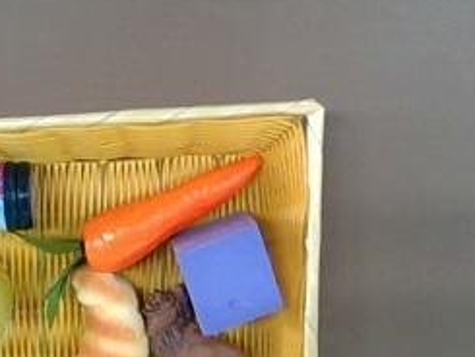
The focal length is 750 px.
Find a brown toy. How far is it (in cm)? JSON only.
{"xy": [177, 342], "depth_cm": 55.0}
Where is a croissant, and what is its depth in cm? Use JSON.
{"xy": [113, 352], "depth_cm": 53.8}
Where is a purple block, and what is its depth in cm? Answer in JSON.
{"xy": [221, 255], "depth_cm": 51.7}
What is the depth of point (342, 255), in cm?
57.3
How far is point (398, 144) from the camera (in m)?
0.56
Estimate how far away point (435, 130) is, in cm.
56.4
